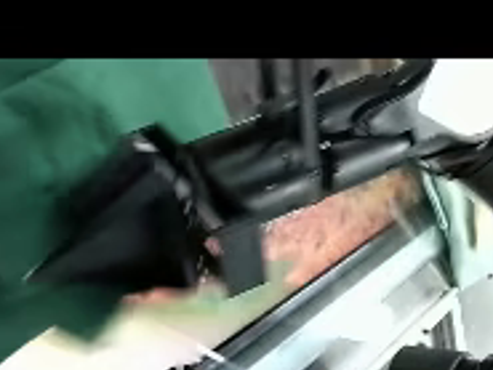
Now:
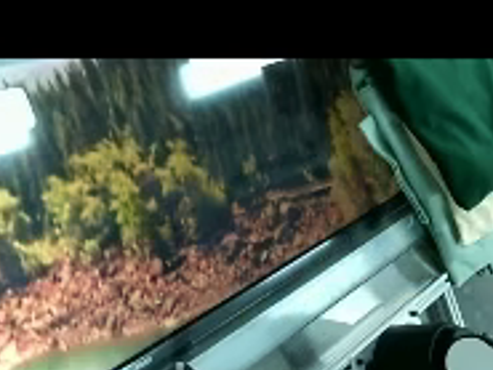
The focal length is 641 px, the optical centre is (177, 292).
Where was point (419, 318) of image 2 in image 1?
[429, 336]
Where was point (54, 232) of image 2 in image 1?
hidden
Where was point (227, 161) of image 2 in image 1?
hidden
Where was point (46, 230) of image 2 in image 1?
hidden
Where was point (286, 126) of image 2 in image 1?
hidden
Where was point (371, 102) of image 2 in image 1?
hidden
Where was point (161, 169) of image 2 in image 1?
hidden
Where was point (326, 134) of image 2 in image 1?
hidden
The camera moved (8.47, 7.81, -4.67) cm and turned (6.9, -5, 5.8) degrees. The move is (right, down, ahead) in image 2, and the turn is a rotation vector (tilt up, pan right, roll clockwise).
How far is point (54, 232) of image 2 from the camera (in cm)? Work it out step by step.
Same point in image 1: hidden, so can't triangulate
Depth ≈ 53.0 cm
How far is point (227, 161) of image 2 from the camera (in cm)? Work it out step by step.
Same point in image 1: hidden, so can't triangulate
Depth ≈ 65.7 cm
